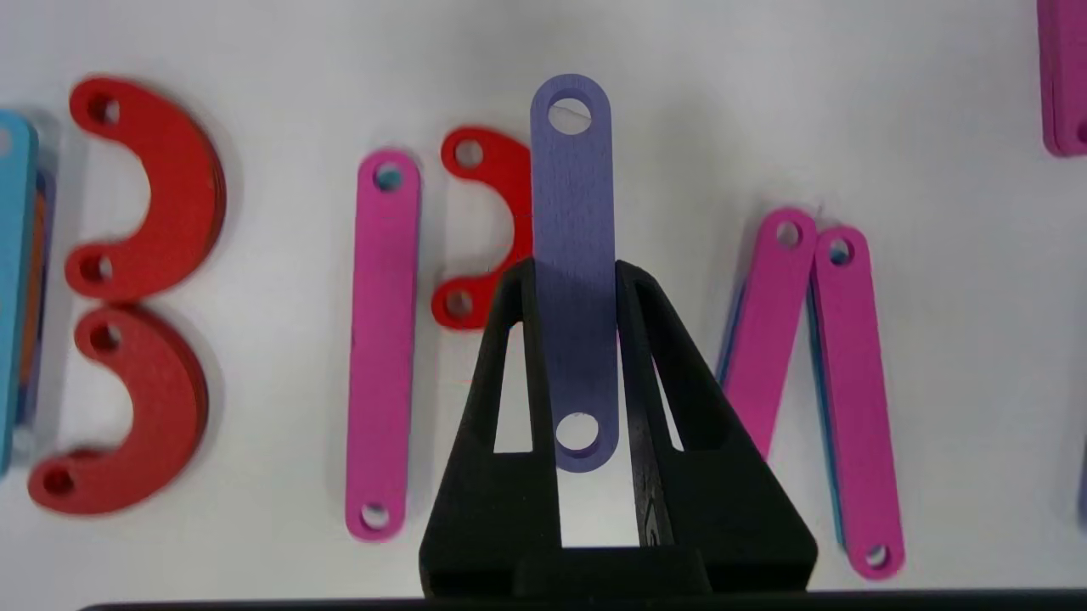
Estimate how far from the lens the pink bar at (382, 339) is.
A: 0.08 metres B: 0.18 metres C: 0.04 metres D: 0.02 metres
B: 0.18 metres
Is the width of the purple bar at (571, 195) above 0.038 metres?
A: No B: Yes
A: No
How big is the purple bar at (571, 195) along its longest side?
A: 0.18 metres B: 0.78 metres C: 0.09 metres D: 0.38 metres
C: 0.09 metres
